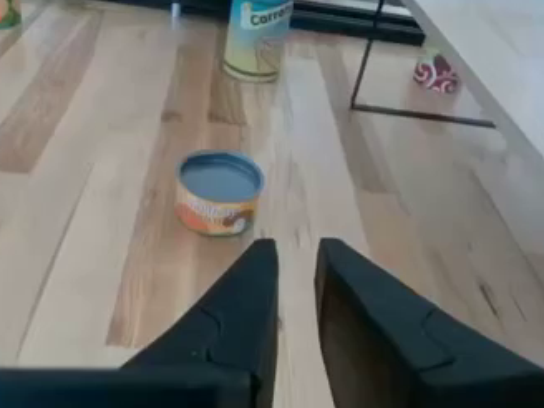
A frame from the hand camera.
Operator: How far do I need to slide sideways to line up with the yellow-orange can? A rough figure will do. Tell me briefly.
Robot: My estimate is 3 cm left.
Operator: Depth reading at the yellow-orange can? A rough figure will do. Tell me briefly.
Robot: About 39 cm.
